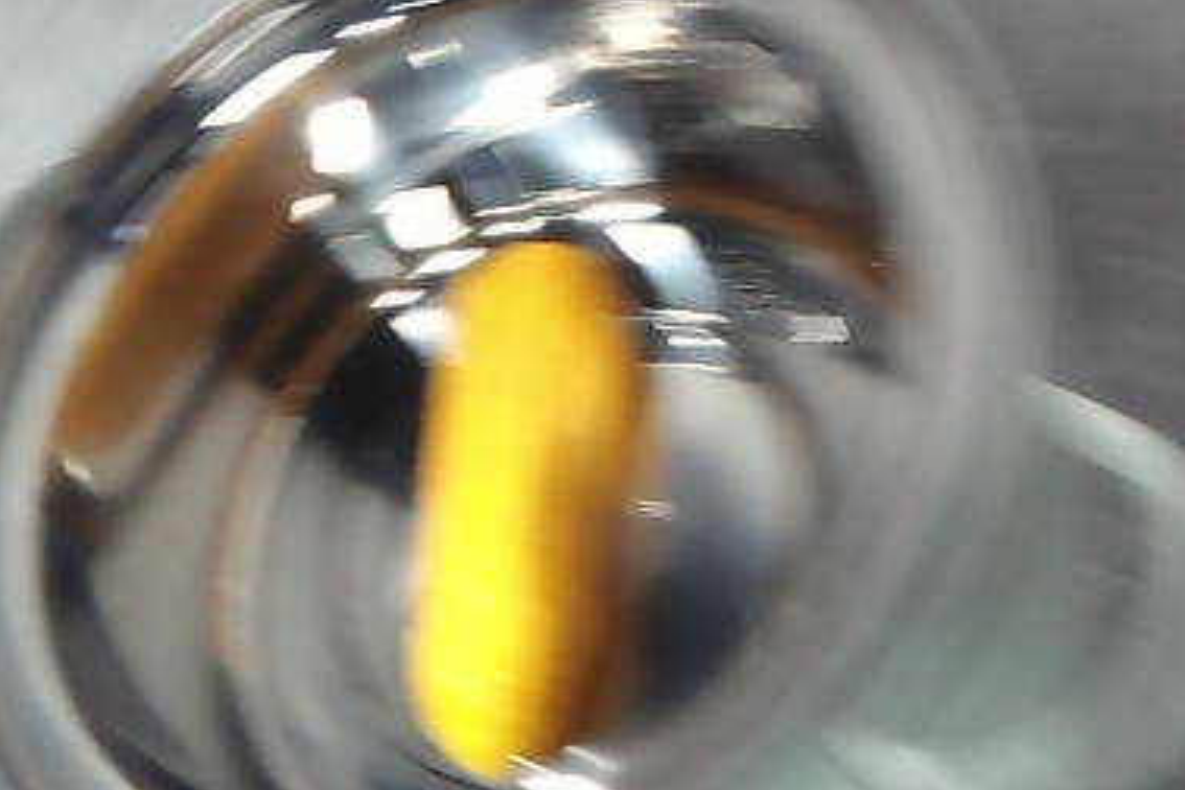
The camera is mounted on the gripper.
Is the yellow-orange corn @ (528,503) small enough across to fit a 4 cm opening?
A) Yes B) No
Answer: B
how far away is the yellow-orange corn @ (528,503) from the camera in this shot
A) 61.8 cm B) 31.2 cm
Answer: B
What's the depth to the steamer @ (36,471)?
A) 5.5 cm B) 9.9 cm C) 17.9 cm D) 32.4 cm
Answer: D
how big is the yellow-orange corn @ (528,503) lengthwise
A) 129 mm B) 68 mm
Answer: A
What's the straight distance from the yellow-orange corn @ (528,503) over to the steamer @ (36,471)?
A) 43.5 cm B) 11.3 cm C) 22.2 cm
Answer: B
